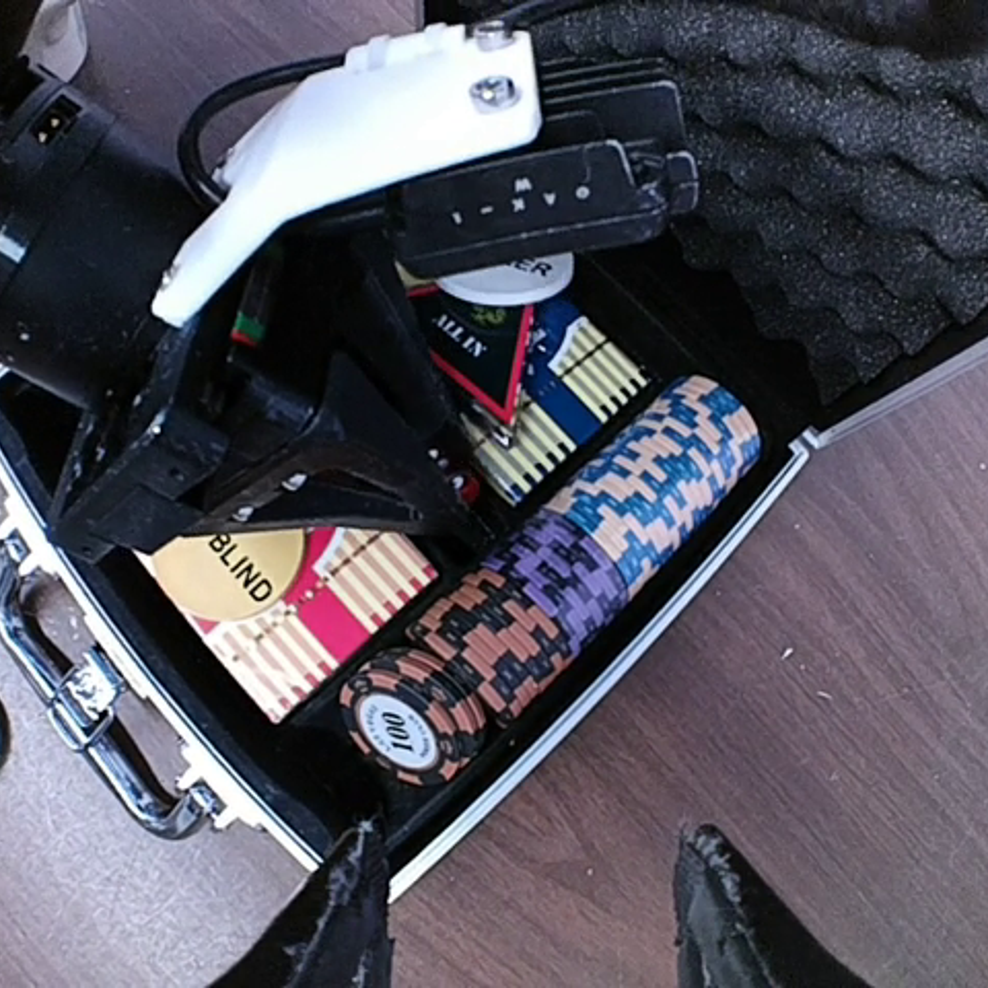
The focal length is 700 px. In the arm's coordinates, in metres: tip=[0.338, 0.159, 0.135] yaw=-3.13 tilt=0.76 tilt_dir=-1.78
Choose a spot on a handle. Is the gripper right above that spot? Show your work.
Handle: at (81, 690)
Spot straight below the gripper: (462, 795)
Offset right in the image ≈ -0.113 m
Offset up in the image ≈ 0.022 m
Image right, in the arm's axes = (cos(yaw), sin(yaw)) = (cos(-3.13), sin(-3.13)) = (-1.000, -0.012)
Image up, in the arm's axes = (-sin(yaw), cos(yaw)) = (0.012, -1.000)
Move = offset right × image right + offset up × image up = -0.113 × (-1.000, -0.012) + 0.022 × (0.012, -1.000) = (0.113, -0.021) m
New position = tip + move = (0.338, 0.159) + (0.113, -0.021) = (0.451, 0.138) m
Distance to move = √(0.113² + (-0.021)²) = 0.115 m
Lined up (within 0.02 m)? 0.115 ≥ 0.02, so no
